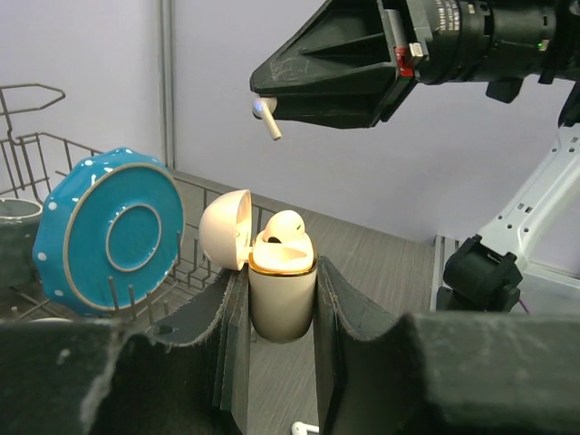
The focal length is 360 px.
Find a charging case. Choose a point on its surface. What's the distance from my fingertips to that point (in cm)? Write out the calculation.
Where the fingertips would meet: pixel (282, 263), depth ≈ 14.9 cm
Charging case: pixel (281, 267), depth ≈ 11.2 cm
Forward = object depth − fingertip depth = 11.2 − 14.9 = -3.7 cm
Right of the fingertips ≈ 0.0 cm
Down from the fingertips ≈ -0.3 cm
Total distance = √(forward² + right² + down²) = √((-3.7)² + 0.0² + (-0.3)²) = 3.7 cm
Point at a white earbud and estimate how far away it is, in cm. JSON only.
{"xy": [265, 106], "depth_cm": 20.3}
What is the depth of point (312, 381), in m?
0.426
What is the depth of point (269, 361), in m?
0.444
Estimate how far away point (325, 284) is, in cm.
10.7
